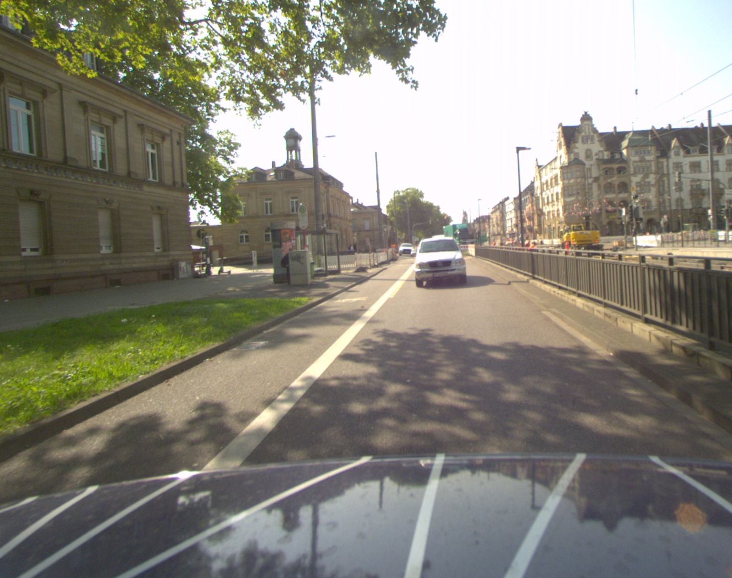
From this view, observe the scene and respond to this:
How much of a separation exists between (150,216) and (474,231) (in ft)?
80.6

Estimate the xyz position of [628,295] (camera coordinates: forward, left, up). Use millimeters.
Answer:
(5522, -3853, -115)

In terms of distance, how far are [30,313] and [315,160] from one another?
16049 mm

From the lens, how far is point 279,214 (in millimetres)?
54848

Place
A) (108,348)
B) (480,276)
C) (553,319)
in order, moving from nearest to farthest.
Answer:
(553,319) → (108,348) → (480,276)

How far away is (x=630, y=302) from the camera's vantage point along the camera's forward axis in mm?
5385

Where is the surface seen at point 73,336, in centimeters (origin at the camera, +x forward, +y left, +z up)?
(958, 557, -86)

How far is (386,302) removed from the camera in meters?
12.3

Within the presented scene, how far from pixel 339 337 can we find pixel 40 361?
14.7 feet

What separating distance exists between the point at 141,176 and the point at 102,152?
7.48ft

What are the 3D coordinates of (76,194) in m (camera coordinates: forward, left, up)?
(19.79, 11.85, 4.14)

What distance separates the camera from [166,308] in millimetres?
12825

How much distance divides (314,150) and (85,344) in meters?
20.0

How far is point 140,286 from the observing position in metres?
23.0

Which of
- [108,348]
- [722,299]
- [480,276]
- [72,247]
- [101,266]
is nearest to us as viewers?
[722,299]

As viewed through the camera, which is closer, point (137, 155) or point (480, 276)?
point (480, 276)

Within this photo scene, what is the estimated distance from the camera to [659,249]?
89.1 ft

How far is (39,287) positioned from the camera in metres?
18.4

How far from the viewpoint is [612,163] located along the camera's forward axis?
69262 millimetres

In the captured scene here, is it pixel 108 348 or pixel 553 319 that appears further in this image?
pixel 108 348

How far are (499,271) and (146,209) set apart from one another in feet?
60.7

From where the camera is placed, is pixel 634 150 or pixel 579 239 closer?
pixel 579 239

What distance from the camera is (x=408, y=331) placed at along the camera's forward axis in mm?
7984
